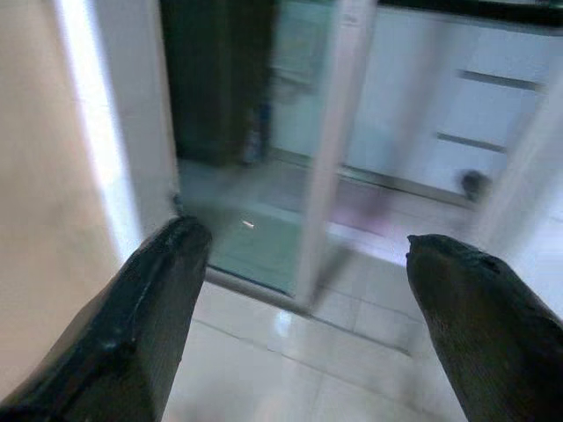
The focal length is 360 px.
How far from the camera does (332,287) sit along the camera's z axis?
1084 mm

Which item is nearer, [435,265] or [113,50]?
[435,265]

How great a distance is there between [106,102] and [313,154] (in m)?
0.410

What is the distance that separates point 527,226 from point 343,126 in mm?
343

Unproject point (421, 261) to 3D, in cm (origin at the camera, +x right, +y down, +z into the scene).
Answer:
(3.8, 1.5, 9.6)

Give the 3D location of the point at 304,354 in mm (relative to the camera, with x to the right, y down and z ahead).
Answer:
(56, 375, 898)

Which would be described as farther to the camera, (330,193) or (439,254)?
(330,193)

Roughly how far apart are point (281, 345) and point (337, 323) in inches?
6.69

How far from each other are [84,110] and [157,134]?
14.7cm

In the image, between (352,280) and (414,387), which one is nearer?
(414,387)

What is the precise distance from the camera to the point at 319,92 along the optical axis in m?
0.663

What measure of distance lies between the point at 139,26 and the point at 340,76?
375 millimetres

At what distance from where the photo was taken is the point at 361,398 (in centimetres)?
83.6

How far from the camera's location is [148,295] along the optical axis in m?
0.065

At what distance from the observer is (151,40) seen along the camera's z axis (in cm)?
67.9

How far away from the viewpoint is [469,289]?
0.076 m

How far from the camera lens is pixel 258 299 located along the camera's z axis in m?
1.007

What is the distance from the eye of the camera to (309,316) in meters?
0.980

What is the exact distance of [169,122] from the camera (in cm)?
79.9

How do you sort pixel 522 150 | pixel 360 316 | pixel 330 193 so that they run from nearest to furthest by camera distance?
pixel 522 150 → pixel 330 193 → pixel 360 316

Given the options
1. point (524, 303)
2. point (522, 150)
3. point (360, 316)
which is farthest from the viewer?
point (360, 316)

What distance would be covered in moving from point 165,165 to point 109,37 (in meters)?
0.304

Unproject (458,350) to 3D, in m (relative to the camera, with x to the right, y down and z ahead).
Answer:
(0.040, 0.032, 0.080)
